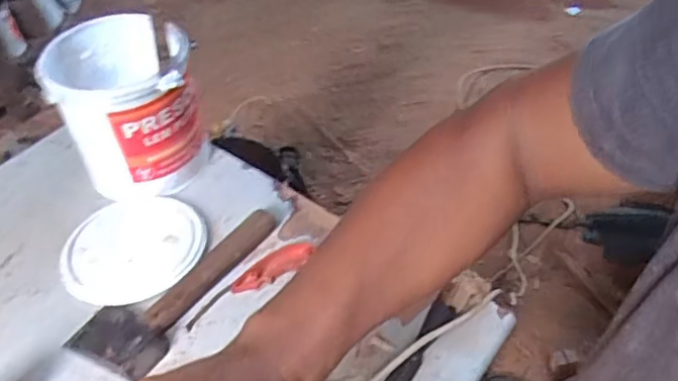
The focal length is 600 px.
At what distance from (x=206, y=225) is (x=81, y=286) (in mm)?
170

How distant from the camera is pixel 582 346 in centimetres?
138.2

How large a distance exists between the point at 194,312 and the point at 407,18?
175.9cm

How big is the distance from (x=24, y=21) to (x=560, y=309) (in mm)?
2240

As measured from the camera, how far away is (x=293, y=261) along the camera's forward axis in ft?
2.49

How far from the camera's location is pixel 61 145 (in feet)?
3.07

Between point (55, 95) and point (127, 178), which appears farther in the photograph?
point (127, 178)

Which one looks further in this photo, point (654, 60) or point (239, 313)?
point (239, 313)

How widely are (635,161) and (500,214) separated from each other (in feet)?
0.35

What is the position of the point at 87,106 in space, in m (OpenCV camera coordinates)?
(-0.306, -0.102, 0.731)

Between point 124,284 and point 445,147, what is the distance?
471 mm

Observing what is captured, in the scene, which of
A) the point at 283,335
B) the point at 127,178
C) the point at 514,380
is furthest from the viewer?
the point at 514,380

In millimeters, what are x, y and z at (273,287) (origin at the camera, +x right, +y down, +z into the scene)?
(-81, 120, 743)

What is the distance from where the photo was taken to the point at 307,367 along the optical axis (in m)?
0.38

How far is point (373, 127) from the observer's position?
1.91 m

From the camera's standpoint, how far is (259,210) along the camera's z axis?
2.646 ft

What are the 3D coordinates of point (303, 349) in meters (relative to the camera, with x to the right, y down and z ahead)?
(-0.023, 0.101, 0.383)

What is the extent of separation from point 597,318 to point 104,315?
118.7 cm

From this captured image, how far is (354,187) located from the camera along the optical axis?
1.79 meters

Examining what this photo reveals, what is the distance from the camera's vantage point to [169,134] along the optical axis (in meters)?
0.79

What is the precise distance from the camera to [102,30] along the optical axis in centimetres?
82.2

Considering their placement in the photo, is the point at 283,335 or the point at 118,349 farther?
the point at 118,349

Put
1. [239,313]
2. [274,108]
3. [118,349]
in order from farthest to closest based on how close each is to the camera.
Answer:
[274,108]
[239,313]
[118,349]
